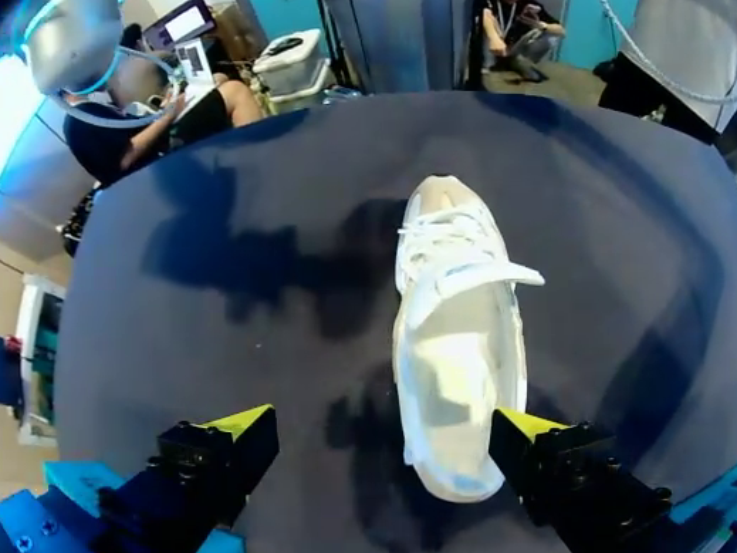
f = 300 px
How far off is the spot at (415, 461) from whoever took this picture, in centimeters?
I'd estimate 16.5 centimeters.
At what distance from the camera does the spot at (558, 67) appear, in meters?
It's 1.510 meters away.
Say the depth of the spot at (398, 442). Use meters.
I'd say 0.250 meters.
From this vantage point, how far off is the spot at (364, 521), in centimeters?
The depth is 22.4 centimeters.
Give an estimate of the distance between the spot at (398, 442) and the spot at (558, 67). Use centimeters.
It comes to 257.0 centimeters.
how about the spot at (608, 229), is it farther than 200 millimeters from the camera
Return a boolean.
True
